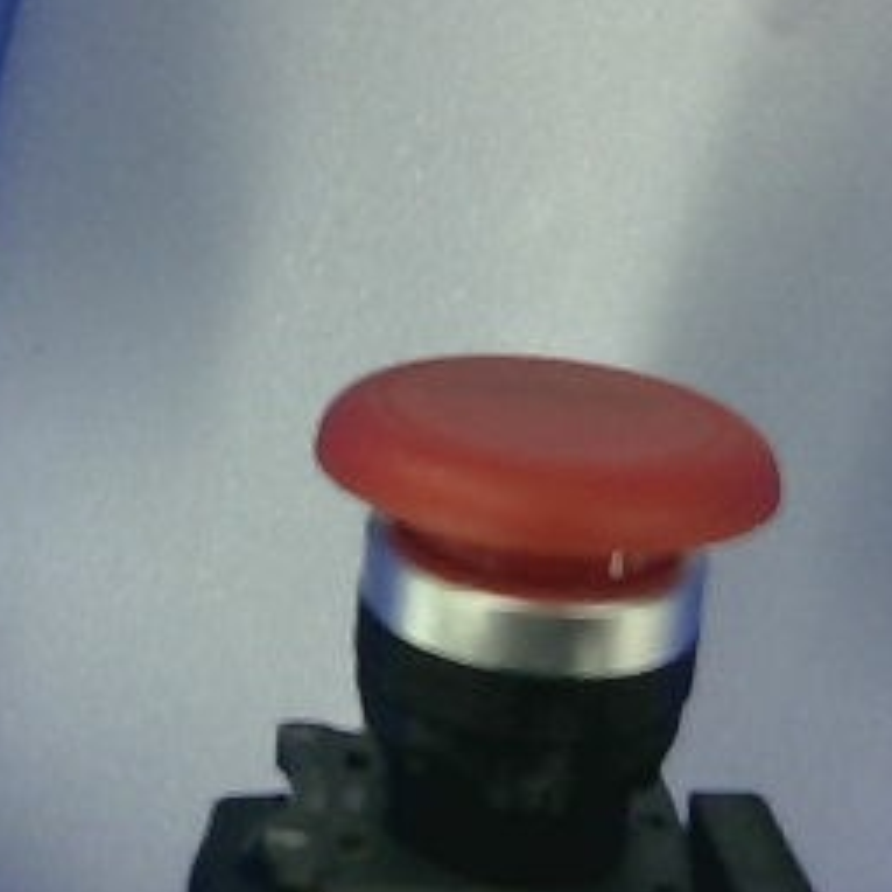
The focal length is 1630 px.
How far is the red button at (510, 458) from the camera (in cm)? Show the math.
Actual size ≈ 4.1 cm
Edges: (320, 458), (774, 458)
Size in pixels = 774 - 320 = 454 px
Distance = focal length × actual size / size in pixels = 1630 × 4.1 / 454 = 14.7 cm
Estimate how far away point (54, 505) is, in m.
0.25
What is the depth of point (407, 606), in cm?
14.2
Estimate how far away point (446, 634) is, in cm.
13.9
